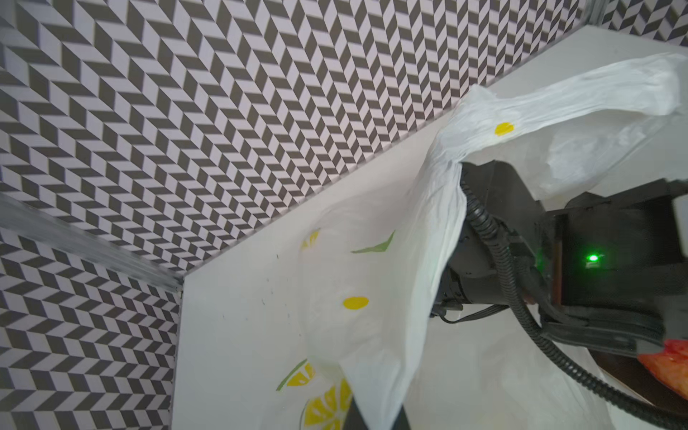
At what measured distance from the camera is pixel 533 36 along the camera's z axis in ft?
1.88

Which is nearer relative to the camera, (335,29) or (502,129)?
(502,129)

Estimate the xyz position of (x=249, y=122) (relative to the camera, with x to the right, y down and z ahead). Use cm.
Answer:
(-22.5, -20.0, 47.0)

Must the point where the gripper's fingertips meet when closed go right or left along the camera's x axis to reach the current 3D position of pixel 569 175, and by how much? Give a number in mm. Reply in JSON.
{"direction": "right", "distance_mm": 167}

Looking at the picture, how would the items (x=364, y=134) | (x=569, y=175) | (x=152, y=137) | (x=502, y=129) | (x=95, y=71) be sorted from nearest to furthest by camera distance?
(x=502, y=129) → (x=569, y=175) → (x=95, y=71) → (x=152, y=137) → (x=364, y=134)

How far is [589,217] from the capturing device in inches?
6.29

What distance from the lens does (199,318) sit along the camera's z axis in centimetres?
49.9

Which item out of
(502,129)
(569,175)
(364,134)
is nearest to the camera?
(502,129)

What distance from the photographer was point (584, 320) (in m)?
0.15

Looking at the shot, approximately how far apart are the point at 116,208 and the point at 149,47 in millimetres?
301

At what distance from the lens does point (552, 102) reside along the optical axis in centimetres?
13.8

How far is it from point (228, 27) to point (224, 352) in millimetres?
507

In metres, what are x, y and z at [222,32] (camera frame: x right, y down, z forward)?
(-0.222, -0.290, 0.376)

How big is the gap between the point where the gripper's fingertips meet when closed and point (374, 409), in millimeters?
28

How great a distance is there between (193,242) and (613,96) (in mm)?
727

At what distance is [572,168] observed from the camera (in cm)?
19.2

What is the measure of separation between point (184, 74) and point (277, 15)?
17.5 cm

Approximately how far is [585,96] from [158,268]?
0.77 metres

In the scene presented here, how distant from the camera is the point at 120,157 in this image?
431 mm

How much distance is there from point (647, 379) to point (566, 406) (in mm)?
79

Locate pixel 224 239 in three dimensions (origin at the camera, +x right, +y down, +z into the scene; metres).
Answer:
(-0.357, 0.019, 0.611)

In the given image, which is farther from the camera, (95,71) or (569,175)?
(95,71)

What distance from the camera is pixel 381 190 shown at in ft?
1.67

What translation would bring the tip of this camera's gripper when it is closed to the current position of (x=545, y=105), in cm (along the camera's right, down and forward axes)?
(10.3, -11.9, 4.4)

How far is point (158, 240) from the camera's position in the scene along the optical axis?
55.3cm

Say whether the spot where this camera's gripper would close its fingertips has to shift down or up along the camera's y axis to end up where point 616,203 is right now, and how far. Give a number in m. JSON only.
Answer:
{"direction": "up", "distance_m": 0.068}

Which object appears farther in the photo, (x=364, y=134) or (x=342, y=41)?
(x=364, y=134)
